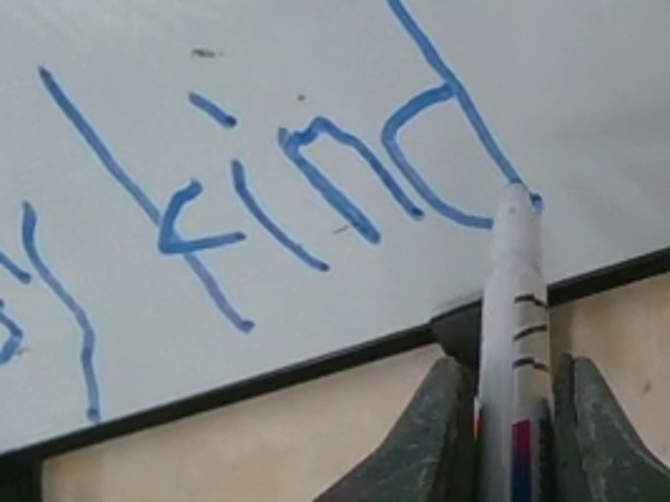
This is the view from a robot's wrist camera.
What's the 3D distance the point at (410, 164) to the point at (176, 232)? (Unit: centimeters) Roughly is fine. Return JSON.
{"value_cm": 6}
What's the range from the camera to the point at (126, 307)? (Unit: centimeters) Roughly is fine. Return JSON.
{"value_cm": 27}
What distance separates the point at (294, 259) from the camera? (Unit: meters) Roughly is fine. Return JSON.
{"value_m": 0.25}
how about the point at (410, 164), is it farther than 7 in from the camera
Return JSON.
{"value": true}
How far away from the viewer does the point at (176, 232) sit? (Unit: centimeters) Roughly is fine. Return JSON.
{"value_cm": 25}
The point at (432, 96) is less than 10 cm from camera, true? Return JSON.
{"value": false}
